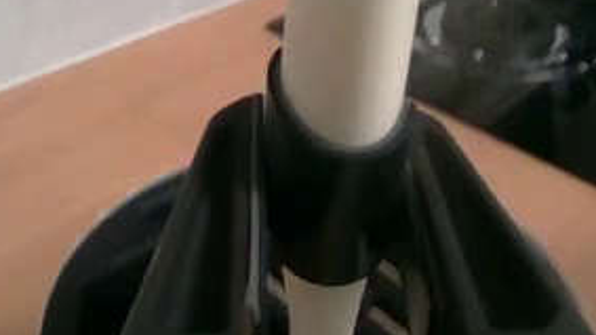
How far is the surface at column 55, row 173 located from the surface at column 584, row 169 in inches? Answer: Around 15.6 inches.
What is the Euclidean distance between the surface at column 260, row 24 and the surface at column 57, row 226 in inches? Answer: Around 13.7 inches.
Can you see whether the surface at column 55, row 173 or the surface at column 106, row 9 is farther from the camera? Answer: The surface at column 106, row 9.
Tell me the distance from the camera to the surface at column 584, row 169. Give it in inches. Answer: Around 20.6 inches.
Give me the depth of the surface at column 582, row 258. Give it in inches. Answer: Around 18.1 inches.
Check which of the surface at column 588, row 245 and the surface at column 260, row 24 is farther from the camera. Answer: The surface at column 260, row 24.
How far off is the surface at column 57, row 226 from whoever took this picture in inches? Answer: Around 17.9 inches.
Estimate the true distance between the surface at column 588, row 245 and the surface at column 106, row 9. Give it in inches. Answer: Around 18.2 inches.
